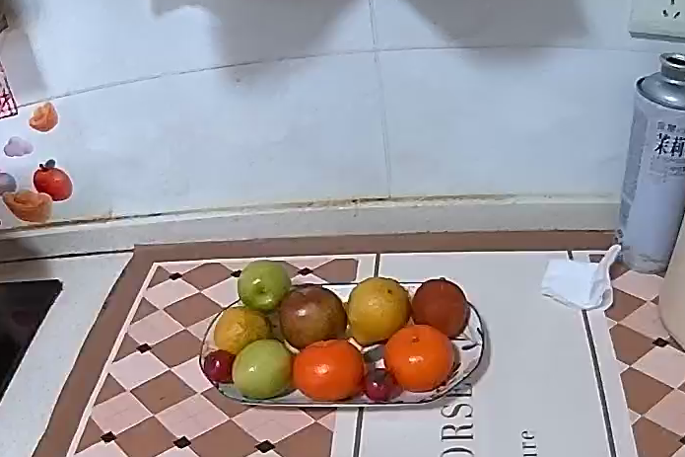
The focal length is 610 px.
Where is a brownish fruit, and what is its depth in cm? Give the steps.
Position in the image: (313, 315)
Edges: (277, 324), (343, 307)
Apparent size = √((343 − 277)² + (324 − 307)²) = 68 px
True size ≈ 6.5 cm
Depth = focal length × true size ÷ apparent size = 610 × 6.5 ÷ 68 = 58.3 cm
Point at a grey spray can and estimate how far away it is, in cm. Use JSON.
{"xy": [661, 160], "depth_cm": 55.6}
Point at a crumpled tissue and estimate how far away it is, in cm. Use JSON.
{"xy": [580, 283], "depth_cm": 63.6}
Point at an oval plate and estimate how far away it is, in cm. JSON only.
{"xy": [476, 349], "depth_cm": 56.7}
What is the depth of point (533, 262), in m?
0.685
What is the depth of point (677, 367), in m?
0.555
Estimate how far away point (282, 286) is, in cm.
59.9
